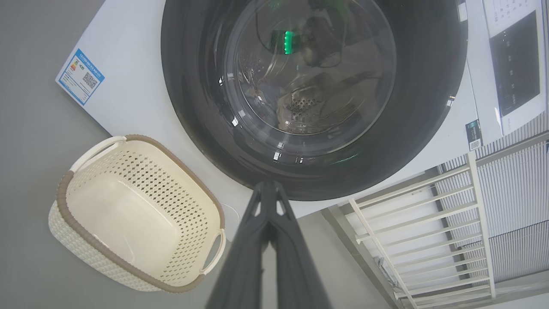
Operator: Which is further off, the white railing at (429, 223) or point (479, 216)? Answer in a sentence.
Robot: Checking the white railing at (429, 223) against point (479, 216), the farther from the camera turns out to be the white railing at (429, 223).
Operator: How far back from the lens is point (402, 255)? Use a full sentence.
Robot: The distance between the camera and point (402, 255) comes out to 6.1 ft.
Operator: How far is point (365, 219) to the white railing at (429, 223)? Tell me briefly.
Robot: Straight-line distance, point (365, 219) to the white railing at (429, 223): 1.7 ft.
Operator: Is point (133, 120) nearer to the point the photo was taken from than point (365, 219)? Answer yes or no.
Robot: Yes.
